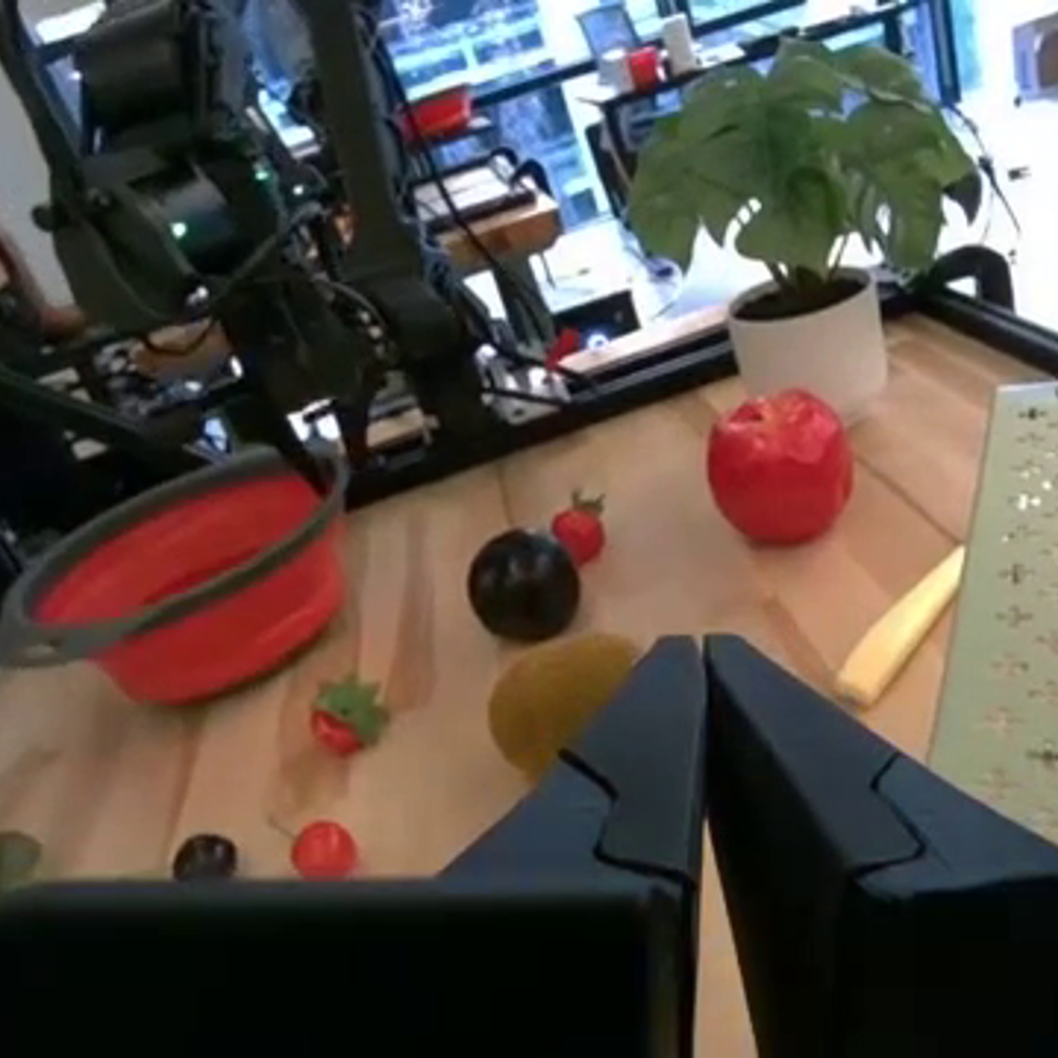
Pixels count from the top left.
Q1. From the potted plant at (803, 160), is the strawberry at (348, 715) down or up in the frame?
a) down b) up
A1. a

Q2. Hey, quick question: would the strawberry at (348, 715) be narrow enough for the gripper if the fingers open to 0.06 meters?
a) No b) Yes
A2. b

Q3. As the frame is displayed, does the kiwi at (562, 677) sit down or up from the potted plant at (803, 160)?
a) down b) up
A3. a

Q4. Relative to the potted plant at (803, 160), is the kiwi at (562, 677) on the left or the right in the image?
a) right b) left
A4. b

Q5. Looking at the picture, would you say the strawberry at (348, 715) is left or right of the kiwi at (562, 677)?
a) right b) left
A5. b

